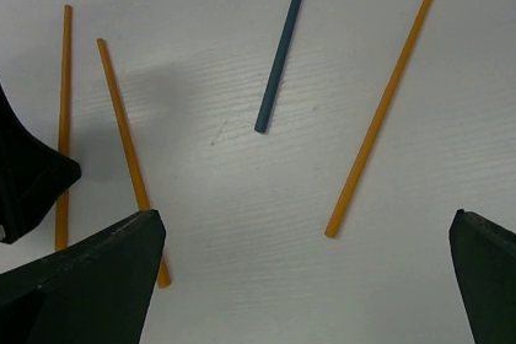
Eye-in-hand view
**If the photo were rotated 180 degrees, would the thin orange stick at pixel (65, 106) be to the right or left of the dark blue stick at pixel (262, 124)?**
right

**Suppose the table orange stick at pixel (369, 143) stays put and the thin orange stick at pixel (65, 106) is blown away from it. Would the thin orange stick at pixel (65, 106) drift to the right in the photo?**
no

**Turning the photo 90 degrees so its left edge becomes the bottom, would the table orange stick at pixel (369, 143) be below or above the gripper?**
above

